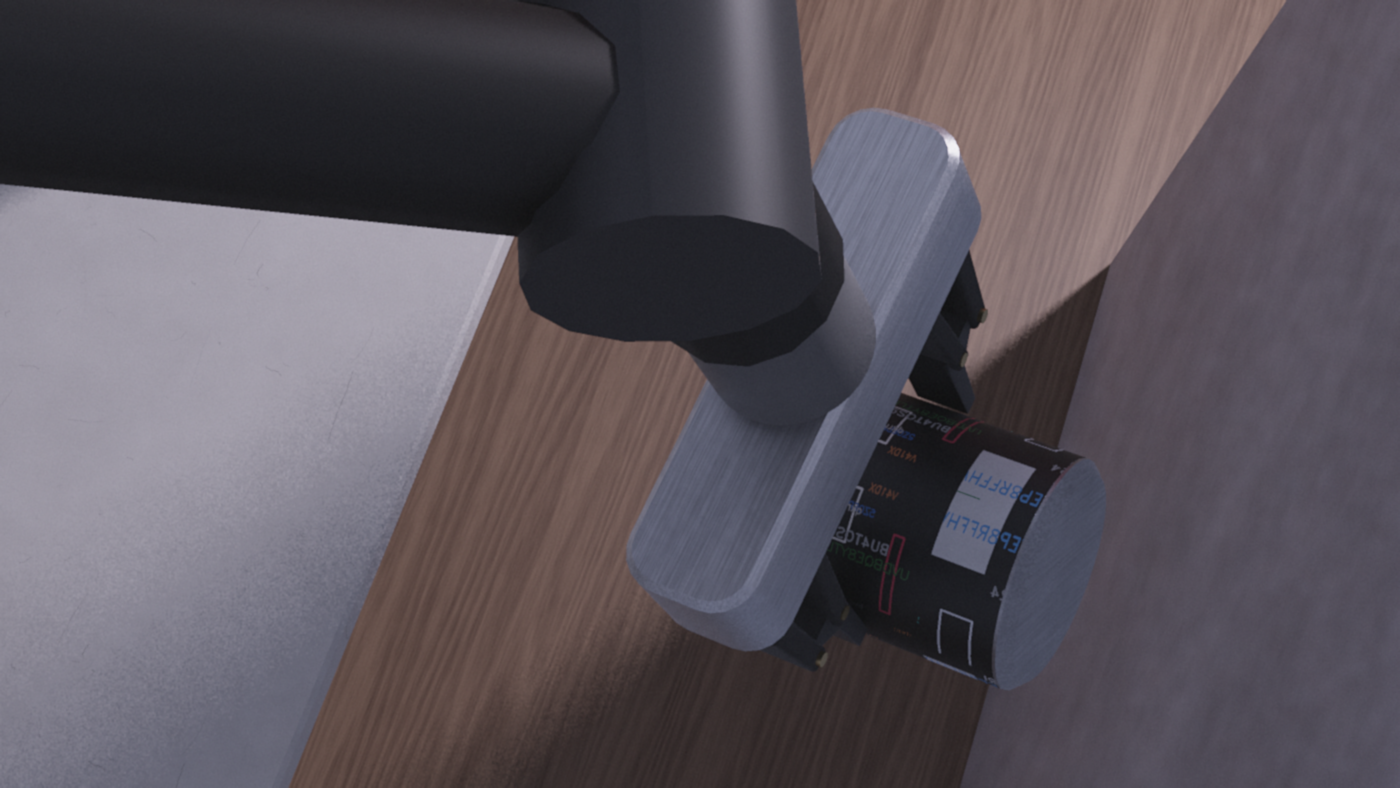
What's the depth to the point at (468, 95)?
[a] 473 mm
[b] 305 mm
a
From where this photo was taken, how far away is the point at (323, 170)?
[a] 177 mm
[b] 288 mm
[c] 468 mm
c
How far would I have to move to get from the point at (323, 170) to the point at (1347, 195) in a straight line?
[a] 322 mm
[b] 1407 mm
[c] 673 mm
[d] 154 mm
c
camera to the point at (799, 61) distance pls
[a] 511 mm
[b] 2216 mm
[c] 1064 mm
a
